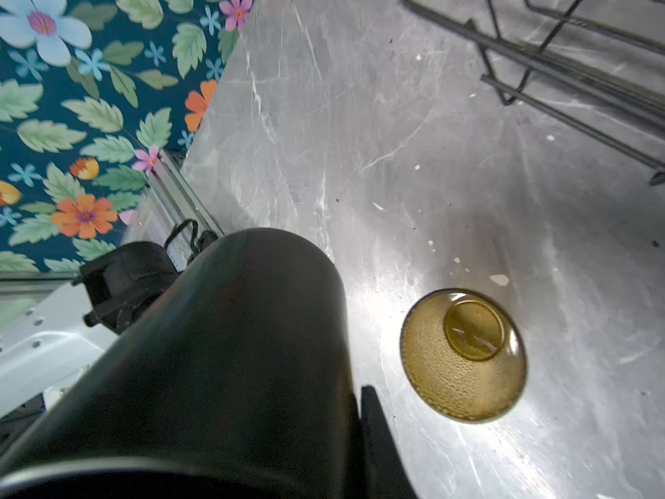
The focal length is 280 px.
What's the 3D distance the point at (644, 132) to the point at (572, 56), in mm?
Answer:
Estimated: 73 mm.
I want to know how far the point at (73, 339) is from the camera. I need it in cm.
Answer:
Looks like 24.3 cm.
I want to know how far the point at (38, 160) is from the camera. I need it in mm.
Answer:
Estimated at 443 mm.
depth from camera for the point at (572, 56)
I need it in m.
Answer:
It's roughly 0.197 m from the lens.
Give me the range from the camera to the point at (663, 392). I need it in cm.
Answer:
16.9 cm from the camera.
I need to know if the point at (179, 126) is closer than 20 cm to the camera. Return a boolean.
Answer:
false
